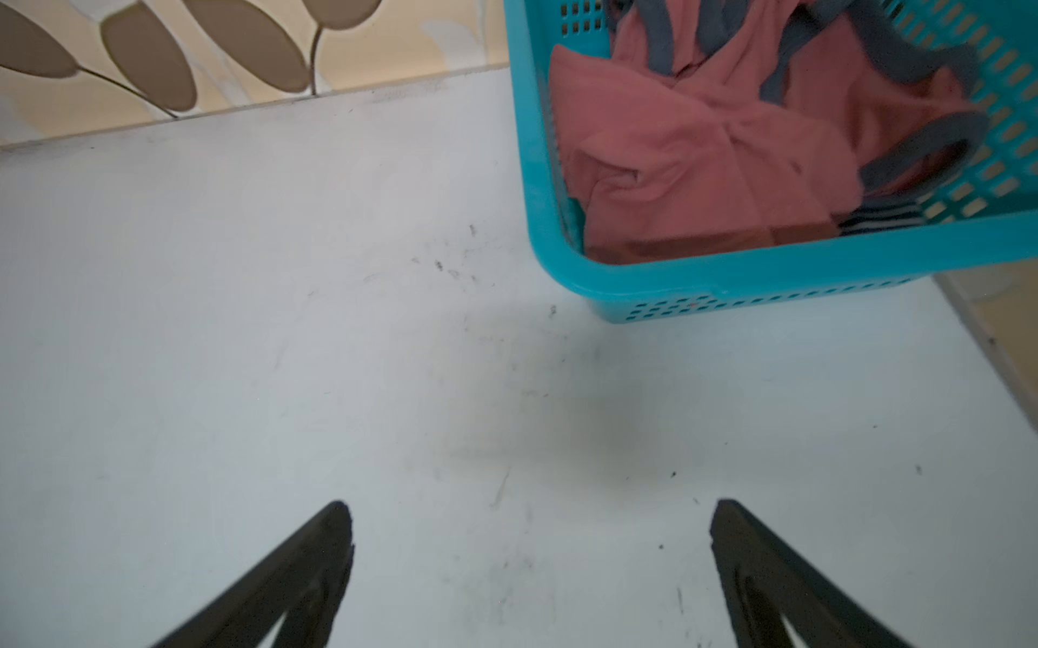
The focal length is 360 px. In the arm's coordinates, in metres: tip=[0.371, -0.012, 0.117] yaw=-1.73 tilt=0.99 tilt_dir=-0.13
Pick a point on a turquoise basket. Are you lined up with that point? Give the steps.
Turquoise basket: at (787, 268)
Going straight down, the gripper lands at: (534, 528)
Gap right in the image ≈ 0.091 m
Gap up in the image ≈ 0.071 m
Image right, in the arm's axes = (cos(yaw), sin(yaw)) = (cos(-1.73), sin(-1.73)) = (-0.159, -0.987)
Image up, in the arm's axes = (-sin(yaw), cos(yaw)) = (0.987, -0.159)
Move = gap right × image right + gap up × image up = 0.091 × (-0.159, -0.987) + 0.071 × (0.987, -0.159) = (0.056, -0.101) m
Goal = tip + move = (0.371, -0.012) + (0.056, -0.101) = (0.427, -0.113) m
Distance to move = √(0.056² + (-0.101)²) = 0.115 m
Lined up (within 0.02 m)? 0.115 ≥ 0.02, so no
